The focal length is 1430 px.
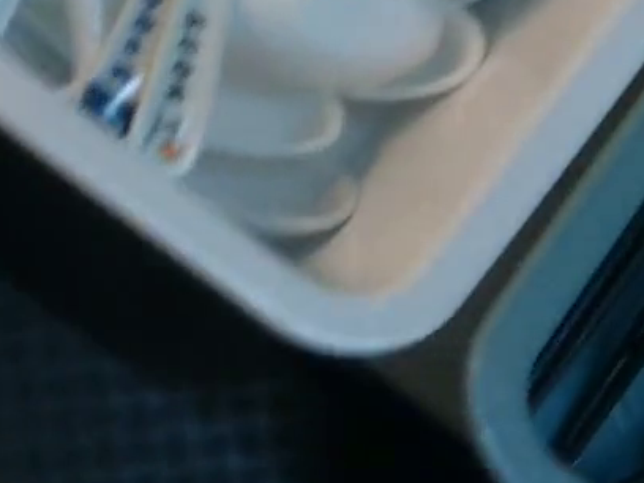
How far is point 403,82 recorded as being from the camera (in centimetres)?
39.4

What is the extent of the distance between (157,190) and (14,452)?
10.5 cm

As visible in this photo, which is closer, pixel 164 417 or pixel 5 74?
pixel 5 74

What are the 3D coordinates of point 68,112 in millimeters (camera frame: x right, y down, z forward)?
(-58, -29, 323)

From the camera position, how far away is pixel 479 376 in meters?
0.337

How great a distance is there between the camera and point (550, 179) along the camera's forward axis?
0.352m

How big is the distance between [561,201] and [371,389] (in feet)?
0.295

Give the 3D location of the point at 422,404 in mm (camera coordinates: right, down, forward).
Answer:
(27, 45, 401)

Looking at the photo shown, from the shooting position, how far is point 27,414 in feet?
1.282

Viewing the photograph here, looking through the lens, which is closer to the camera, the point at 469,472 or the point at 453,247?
the point at 453,247

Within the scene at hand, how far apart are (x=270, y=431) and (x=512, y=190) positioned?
107 mm

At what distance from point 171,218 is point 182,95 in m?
0.049

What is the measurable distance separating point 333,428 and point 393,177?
75mm

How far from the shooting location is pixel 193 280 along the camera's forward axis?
0.410 meters

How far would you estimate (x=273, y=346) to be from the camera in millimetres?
413

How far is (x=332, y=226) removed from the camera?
15.47 inches

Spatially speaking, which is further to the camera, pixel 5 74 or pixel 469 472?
pixel 469 472

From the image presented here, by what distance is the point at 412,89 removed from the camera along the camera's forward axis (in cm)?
39.5

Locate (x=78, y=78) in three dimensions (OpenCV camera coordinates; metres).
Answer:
(-0.062, -0.042, 0.361)

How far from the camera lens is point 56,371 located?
0.395 m

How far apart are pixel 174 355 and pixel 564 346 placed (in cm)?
11.2
